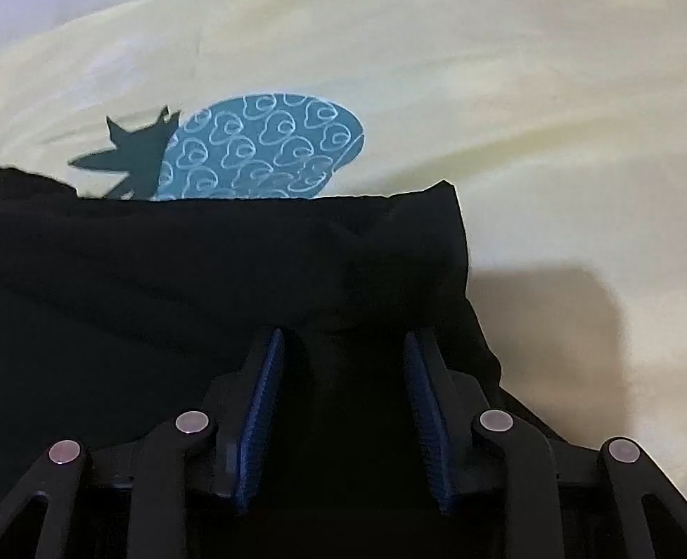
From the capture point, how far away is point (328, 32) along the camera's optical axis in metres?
0.237

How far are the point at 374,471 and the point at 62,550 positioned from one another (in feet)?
0.269

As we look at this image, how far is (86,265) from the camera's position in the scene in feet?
0.483

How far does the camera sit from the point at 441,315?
0.429 ft

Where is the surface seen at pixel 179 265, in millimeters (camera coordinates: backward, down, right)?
(-142, -4, -56)

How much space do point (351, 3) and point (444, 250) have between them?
212mm

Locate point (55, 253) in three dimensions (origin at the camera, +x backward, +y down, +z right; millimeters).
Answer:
(-150, -8, -119)

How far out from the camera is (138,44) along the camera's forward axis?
27.4 cm

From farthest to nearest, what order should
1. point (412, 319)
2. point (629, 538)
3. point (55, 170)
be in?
point (55, 170) → point (412, 319) → point (629, 538)

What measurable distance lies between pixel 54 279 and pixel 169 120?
0.393 ft

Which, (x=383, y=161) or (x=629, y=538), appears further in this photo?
(x=383, y=161)

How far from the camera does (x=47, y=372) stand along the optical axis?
13.6cm

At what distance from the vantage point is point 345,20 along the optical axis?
0.241 m

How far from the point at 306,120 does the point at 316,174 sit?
0.038 m

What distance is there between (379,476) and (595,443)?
0.069 meters

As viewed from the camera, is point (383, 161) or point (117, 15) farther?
point (117, 15)

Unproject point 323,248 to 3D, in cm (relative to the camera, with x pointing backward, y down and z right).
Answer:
(-13.5, -1.0, -0.6)

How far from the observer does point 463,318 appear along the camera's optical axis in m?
0.132

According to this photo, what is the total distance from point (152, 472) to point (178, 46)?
0.956 ft

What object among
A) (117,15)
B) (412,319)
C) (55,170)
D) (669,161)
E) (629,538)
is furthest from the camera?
(117,15)

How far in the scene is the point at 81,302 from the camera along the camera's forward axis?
0.146 meters

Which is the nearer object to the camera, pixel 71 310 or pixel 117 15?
pixel 71 310

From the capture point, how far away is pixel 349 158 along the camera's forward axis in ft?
0.608
